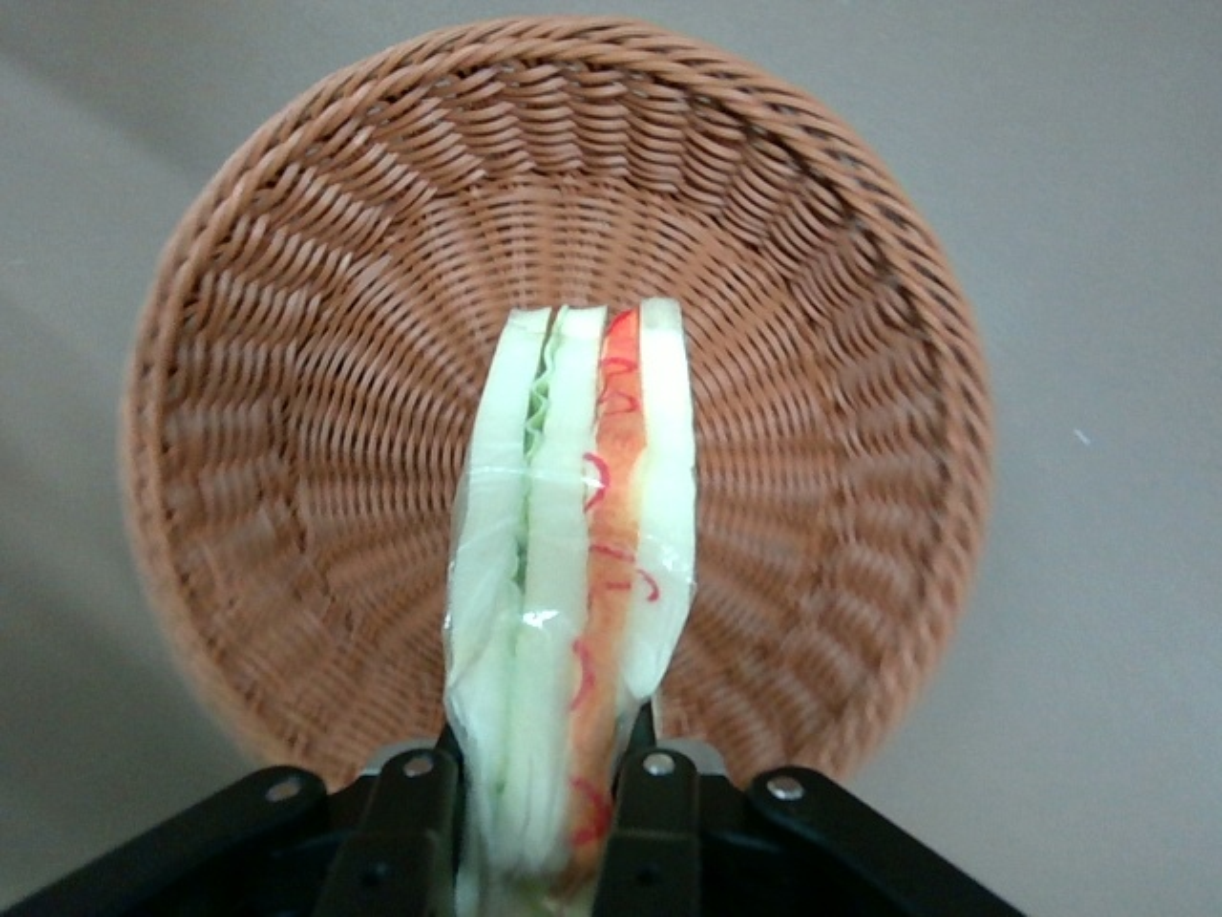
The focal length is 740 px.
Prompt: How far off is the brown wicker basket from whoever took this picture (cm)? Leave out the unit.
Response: 28.5

